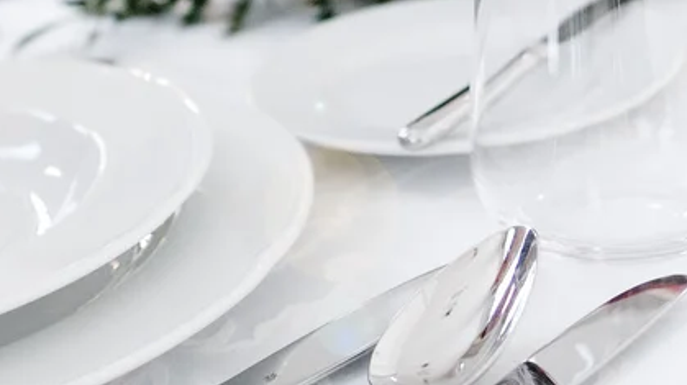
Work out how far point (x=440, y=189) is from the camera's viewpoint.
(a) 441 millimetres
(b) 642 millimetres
(b)
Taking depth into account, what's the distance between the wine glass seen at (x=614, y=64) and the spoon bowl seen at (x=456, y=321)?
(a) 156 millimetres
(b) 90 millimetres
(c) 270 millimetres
(b)
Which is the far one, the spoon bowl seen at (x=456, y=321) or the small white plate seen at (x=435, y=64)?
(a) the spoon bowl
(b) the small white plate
(b)
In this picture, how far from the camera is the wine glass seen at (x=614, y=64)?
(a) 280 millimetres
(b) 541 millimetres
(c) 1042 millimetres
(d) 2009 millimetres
(b)
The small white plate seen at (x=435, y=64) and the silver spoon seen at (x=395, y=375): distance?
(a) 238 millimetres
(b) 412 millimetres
(a)
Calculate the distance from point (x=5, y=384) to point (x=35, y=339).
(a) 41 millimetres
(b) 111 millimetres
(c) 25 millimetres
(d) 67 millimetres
(c)
